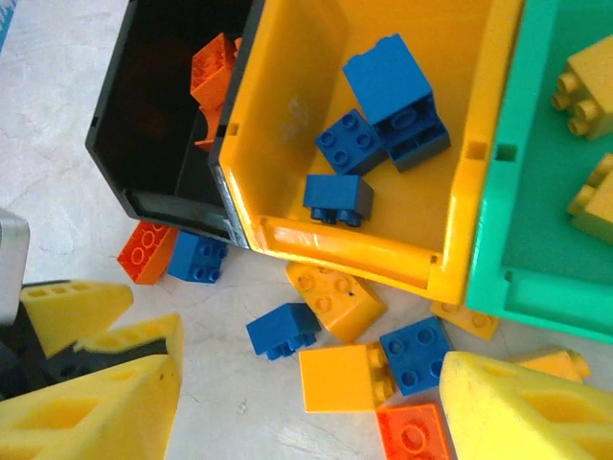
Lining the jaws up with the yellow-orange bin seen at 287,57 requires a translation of 0.010m left and 0.067m up.
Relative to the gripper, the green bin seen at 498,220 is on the right.
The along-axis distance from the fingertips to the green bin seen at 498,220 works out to 0.055m.
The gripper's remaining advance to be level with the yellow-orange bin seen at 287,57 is 0.158m.
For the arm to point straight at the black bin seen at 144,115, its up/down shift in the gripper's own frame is 0.028m up.
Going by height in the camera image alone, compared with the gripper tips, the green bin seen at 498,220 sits higher.
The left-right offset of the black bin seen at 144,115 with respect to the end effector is 0.118m left.
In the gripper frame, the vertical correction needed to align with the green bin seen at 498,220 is 0.016m up.
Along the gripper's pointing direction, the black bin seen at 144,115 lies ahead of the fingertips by 0.214m.
